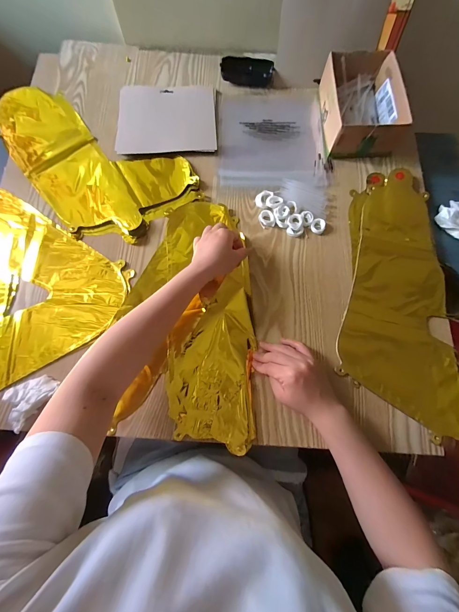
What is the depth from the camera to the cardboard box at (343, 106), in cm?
54.0
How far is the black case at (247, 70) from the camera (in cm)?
58.3
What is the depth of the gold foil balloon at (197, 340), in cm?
44.9
